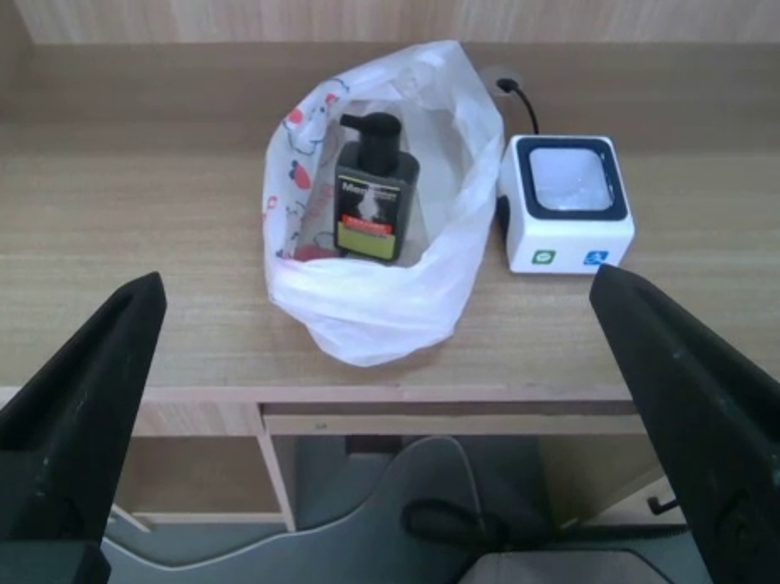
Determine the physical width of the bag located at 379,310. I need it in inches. 7.5
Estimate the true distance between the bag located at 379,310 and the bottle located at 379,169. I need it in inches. 4.2
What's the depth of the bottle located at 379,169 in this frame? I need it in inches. 15.9
